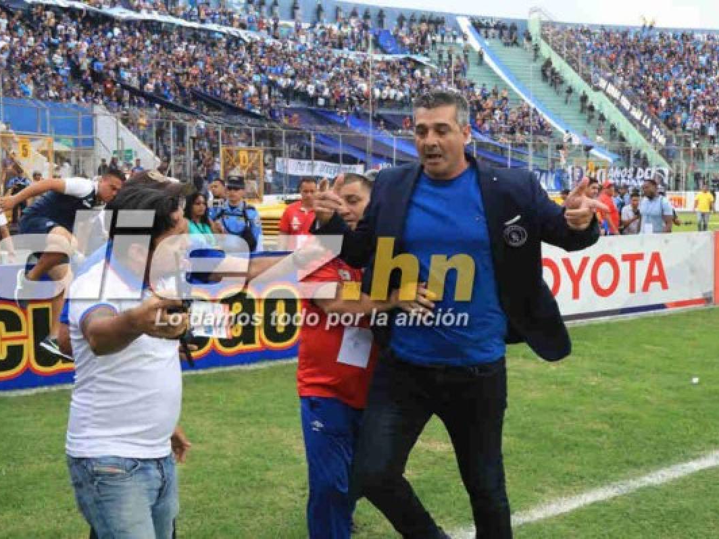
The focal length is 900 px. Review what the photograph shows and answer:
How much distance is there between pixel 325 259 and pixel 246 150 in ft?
78.9

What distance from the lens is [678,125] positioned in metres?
49.4

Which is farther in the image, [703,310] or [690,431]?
[703,310]

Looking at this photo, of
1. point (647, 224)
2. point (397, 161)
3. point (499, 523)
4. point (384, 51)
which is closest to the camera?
point (499, 523)

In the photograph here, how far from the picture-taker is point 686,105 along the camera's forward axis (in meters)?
52.3

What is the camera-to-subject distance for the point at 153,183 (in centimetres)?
309

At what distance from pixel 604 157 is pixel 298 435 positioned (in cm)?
3348

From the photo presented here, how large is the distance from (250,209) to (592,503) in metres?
6.30

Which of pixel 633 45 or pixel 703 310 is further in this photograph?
pixel 633 45

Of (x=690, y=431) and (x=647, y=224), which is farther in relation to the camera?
(x=647, y=224)

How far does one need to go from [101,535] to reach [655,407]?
5.71 m

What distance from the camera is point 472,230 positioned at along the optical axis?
375 cm

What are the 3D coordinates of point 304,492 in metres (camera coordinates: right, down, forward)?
(-0.34, 1.38, 5.58)

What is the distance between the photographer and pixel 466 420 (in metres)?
3.81

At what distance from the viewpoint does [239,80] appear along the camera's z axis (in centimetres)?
3975

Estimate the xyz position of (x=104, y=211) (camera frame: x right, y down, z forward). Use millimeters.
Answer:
(-926, -210, 3290)

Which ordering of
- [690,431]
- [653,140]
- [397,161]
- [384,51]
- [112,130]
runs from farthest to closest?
[384,51]
[653,140]
[397,161]
[112,130]
[690,431]

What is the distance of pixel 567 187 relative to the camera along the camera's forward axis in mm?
33745

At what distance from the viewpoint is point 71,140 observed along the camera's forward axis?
2579 cm

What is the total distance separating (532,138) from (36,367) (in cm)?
3086

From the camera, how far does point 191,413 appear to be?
24.3ft

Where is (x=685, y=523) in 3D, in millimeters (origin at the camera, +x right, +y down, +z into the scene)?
(1814, 1411, 4985)

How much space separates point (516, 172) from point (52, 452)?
412 centimetres
